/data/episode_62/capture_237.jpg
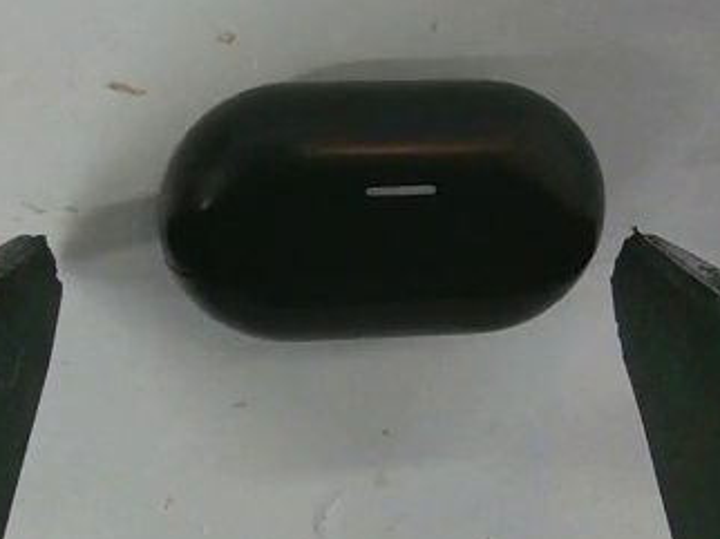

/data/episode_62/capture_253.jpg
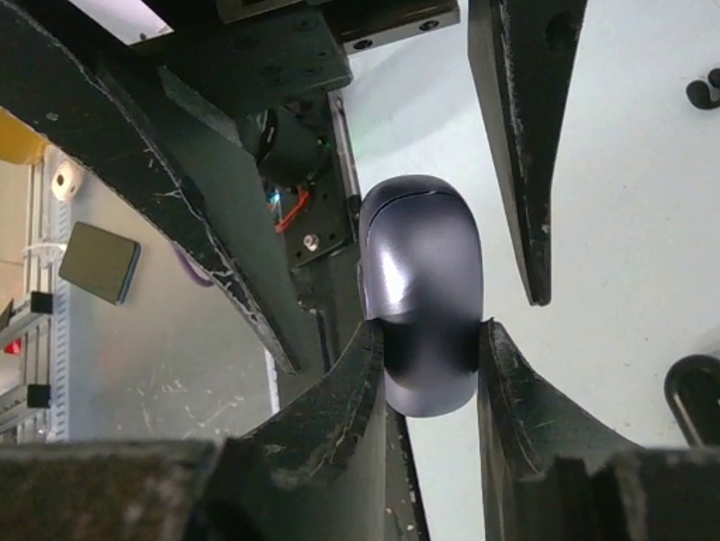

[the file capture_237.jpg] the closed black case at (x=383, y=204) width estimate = 4 cm.
